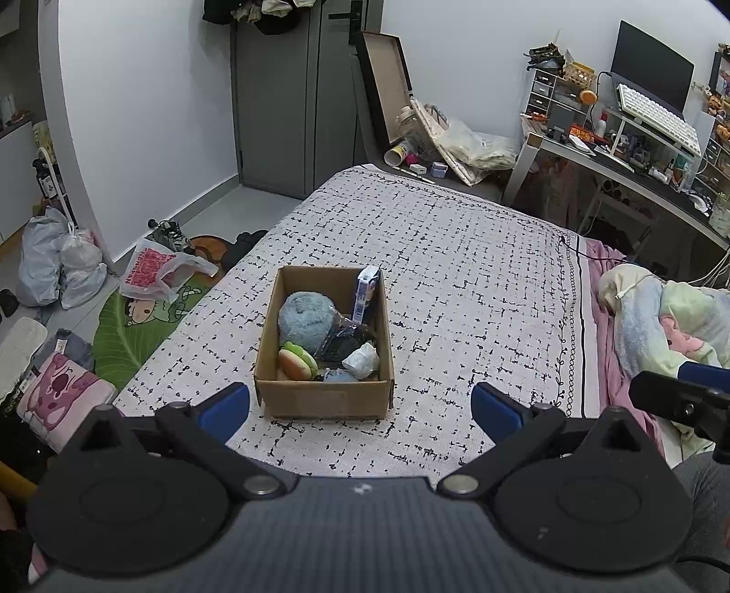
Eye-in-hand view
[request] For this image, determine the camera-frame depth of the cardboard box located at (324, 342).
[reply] About 46.0 cm
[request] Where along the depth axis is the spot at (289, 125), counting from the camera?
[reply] About 145.9 cm
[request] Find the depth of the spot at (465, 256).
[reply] About 67.3 cm
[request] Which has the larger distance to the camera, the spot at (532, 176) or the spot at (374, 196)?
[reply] The spot at (532, 176)
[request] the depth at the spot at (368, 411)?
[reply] About 40.0 cm
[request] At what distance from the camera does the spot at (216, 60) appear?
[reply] About 120.1 cm
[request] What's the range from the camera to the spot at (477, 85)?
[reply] About 103.4 cm
